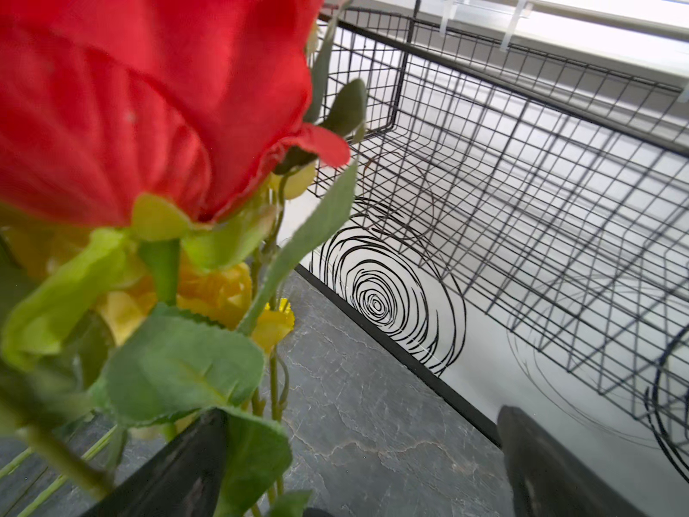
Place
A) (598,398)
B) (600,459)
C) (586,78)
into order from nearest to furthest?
(586,78) < (598,398) < (600,459)

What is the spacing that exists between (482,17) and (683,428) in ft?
1.308

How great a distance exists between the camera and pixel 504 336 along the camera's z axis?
0.359 m

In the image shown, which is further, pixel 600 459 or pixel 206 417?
pixel 600 459

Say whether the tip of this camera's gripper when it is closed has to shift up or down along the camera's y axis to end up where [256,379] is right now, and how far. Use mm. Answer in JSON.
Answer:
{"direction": "up", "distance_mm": 17}

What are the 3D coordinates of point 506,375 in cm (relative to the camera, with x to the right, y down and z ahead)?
(22.0, 14.7, 37.8)

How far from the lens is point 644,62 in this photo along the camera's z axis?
0.161 m

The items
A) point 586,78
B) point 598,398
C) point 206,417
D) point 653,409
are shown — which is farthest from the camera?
point 598,398

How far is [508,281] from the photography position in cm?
32.3

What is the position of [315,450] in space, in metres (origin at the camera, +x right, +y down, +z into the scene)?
(-0.034, 0.220, 0.359)

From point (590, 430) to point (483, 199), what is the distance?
11.30 inches

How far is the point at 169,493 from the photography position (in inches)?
2.67

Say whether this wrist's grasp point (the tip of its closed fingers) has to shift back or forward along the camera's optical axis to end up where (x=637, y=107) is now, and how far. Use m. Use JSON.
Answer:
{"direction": "forward", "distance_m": 0.087}

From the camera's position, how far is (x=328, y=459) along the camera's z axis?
0.353 meters

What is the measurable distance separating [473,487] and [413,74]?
0.443 metres

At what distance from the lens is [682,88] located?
159 mm

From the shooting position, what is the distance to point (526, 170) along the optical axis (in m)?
0.262

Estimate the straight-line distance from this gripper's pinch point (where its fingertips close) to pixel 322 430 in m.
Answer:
0.321

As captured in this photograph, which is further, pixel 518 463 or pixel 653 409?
pixel 653 409

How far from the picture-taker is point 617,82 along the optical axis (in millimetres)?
180

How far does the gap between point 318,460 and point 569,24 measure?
44.3cm

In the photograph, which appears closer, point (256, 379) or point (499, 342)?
point (256, 379)

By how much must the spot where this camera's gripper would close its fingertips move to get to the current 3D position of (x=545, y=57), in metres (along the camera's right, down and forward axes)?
(0.138, -0.185, 0.101)

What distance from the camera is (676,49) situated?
0.151 metres

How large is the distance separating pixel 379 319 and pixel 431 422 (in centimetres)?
17.3

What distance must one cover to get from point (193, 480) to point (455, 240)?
313 mm

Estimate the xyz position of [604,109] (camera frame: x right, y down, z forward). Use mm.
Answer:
(189, -100, 196)
